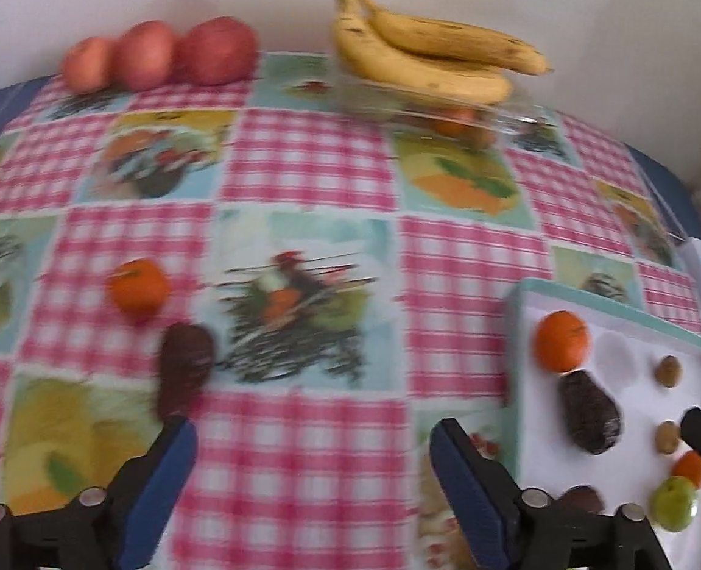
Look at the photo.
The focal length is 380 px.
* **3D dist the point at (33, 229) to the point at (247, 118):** 20cm
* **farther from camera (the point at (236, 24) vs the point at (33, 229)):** The point at (236, 24)
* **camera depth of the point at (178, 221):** 23cm
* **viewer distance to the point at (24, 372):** 16cm
